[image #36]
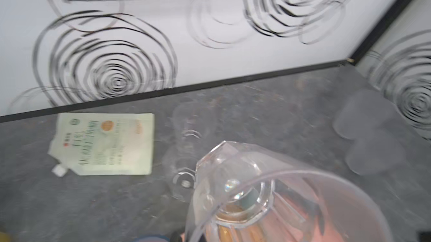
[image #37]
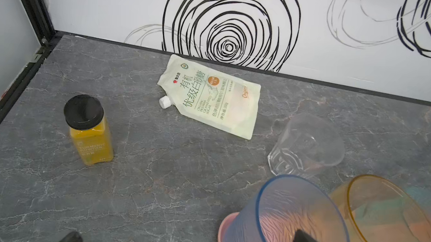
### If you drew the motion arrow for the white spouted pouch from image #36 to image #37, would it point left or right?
right

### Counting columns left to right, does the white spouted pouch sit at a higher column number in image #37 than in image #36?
yes

